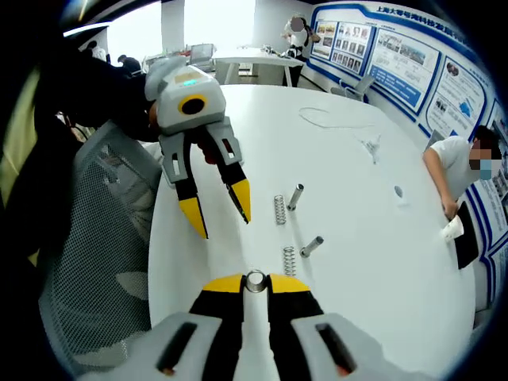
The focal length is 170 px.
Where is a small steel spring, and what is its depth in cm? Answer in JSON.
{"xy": [279, 204], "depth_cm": 29.0}
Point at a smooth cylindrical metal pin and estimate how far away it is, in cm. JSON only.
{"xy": [305, 252], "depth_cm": 23.2}
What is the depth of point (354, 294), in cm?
20.3
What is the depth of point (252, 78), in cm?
306.1
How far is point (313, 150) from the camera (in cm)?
40.1
